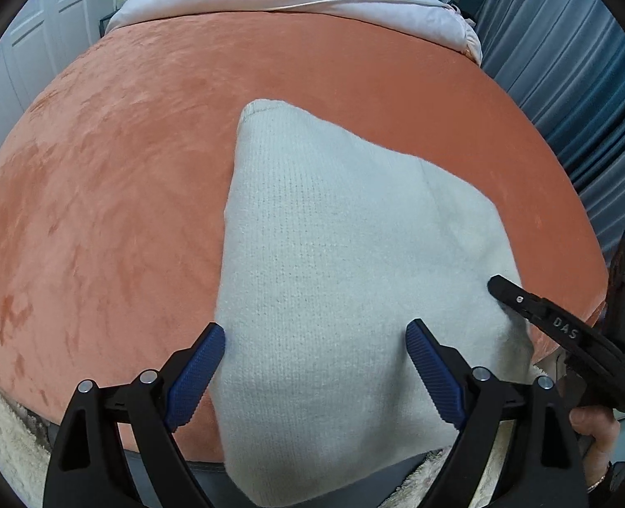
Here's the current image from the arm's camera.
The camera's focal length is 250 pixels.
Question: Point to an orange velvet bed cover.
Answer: (108,189)

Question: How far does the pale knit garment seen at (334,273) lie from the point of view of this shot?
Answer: 13.4 centimetres

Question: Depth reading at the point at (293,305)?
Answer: 12.2 centimetres

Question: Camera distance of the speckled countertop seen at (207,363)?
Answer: This image doesn't seem to have a speckled countertop in it.

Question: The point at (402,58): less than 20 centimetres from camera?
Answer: Nope

